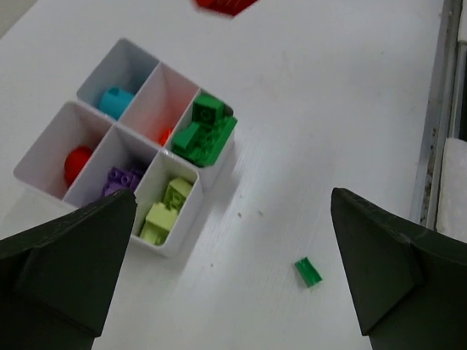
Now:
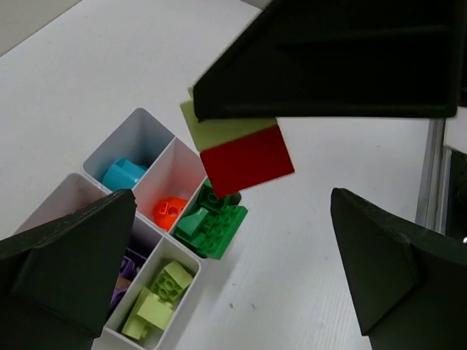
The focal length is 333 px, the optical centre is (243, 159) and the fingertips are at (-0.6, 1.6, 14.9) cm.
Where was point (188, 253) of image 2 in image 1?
[186, 165]
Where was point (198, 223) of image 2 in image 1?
[191, 136]
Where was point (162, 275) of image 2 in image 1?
[169, 191]
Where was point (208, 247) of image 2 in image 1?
[202, 156]
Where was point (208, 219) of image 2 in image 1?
[203, 134]
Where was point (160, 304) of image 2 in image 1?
[167, 211]
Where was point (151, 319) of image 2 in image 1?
[160, 223]
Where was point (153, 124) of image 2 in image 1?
[139, 53]
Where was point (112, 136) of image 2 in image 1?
[98, 64]
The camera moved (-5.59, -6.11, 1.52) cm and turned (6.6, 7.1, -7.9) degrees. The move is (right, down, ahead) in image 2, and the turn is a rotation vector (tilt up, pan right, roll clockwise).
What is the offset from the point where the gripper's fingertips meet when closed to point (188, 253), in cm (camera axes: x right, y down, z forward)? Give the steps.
Match in image 1: (186, 165)
Lens distortion: small
With the camera's turn undone = (186, 165) rotated by (-6.6, -7.1, 7.9) degrees = (139, 193)
Disparity in y = 193 - 253 = -60 px
Pixels from centre = 193 - 159 = 34 px
Depth = (focal length * move down - pixels from centre * move ahead) / disparity = (333 * (-6.11) - 34 * 1.52) / (-60) = (-2034.63 - 51.68) / (-60) = -2086.31 / (-60) = 34.8 cm
Right of the camera = (x - centre x) * depth / focal length = (188 - 243) * 34.8 / 333 = -5.7 cm
Down from the camera = (y - centre y) * depth / focal length = (253 - 159) * 34.8 / 333 = 9.8 cm
Offset = (right, down, depth) - fingertips = (-5.7, 9.8, 34.8) - (-0.6, 1.6, 14.9) = (-5.1, 8.2, 19.9) cm
Would closing now pinch that exact spot? no
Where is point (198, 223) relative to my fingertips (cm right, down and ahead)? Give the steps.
Match in image 1: (191, 136)
Lens distortion: small
With the camera's turn undone = (191, 136) rotated by (-6.6, -7.1, 7.9) degrees = (149, 164)
Disparity in y = 164 - 223 = -59 px
Pixels from centre = 164 - 159 = 5 px
Depth = (focal length * move down - pixels from centre * move ahead) / disparity = (333 * (-6.11) - 5 * 1.52) / (-59) = (-2034.63 - 7.6) / (-59) = -2042.23 / (-59) = 34.6 cm
Right of the camera = (x - centre x) * depth / focal length = (198 - 243) * 34.6 / 333 = -4.7 cm
Down from the camera = (y - centre y) * depth / focal length = (223 - 159) * 34.6 / 333 = 6.6 cm
Offset = (right, down, depth) - fingertips = (-4.7, 6.6, 34.6) - (-0.6, 1.6, 14.9) = (-4.1, 5.0, 19.7) cm
Would closing now pinch that exact spot? no
